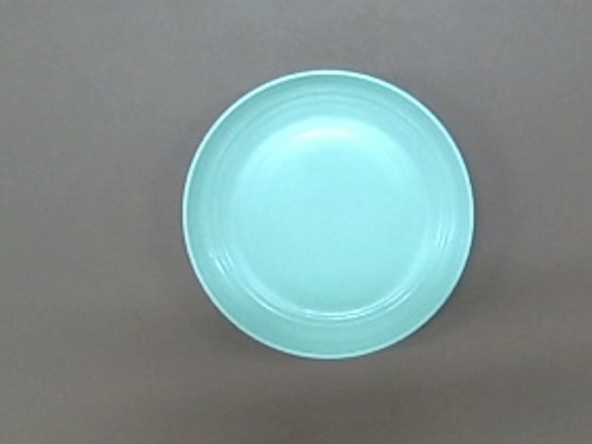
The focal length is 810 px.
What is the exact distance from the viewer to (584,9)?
54.3cm

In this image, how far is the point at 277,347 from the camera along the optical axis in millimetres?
559

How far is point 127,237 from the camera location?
0.585 m

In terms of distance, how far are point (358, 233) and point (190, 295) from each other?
0.427 feet

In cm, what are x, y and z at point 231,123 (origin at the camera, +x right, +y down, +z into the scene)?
(-4.3, -6.7, 55.2)

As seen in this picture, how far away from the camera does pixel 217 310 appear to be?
58.7 cm

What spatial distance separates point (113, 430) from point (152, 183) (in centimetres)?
18.7

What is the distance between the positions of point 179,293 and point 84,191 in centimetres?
9.9

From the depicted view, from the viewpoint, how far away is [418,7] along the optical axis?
0.551 meters

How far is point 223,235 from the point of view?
0.568 metres

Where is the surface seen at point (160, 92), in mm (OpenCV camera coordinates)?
(-94, -90, 571)

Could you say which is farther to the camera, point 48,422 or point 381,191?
point 48,422

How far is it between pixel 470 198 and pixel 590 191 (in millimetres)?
94

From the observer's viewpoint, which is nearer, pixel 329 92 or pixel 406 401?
pixel 329 92

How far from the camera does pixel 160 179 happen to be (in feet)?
1.898

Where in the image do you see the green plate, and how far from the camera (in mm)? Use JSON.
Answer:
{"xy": [331, 214], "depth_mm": 566}

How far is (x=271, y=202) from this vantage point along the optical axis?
56.9 centimetres
